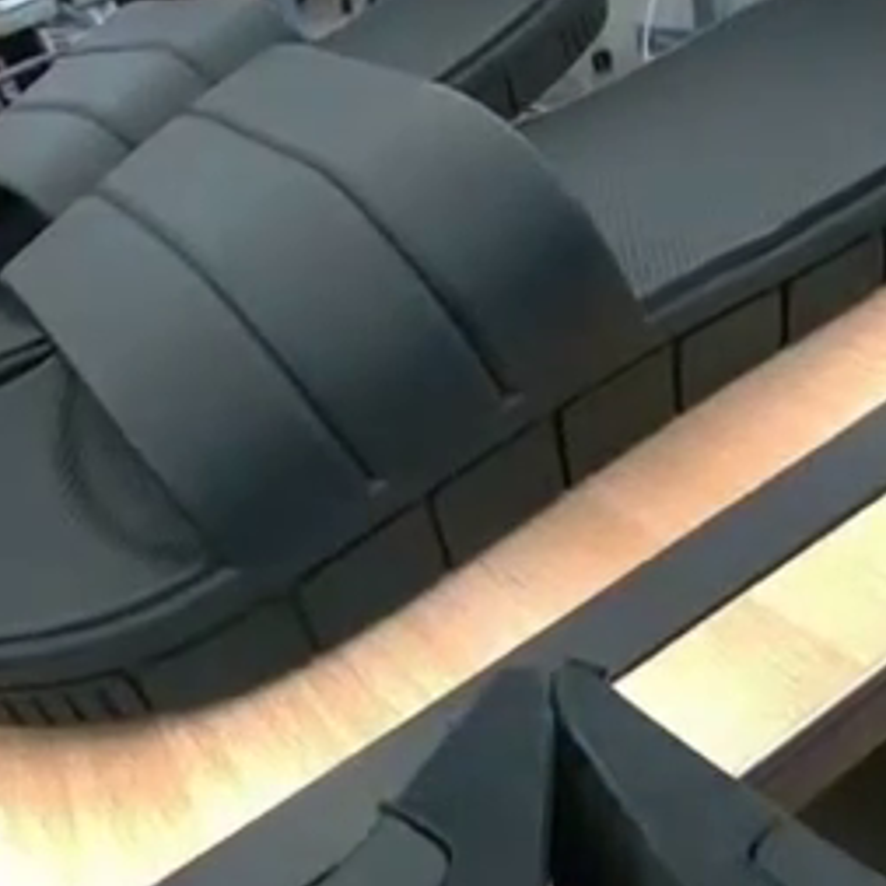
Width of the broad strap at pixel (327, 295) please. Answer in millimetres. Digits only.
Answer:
73
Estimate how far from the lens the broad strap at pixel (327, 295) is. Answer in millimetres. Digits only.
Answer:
164
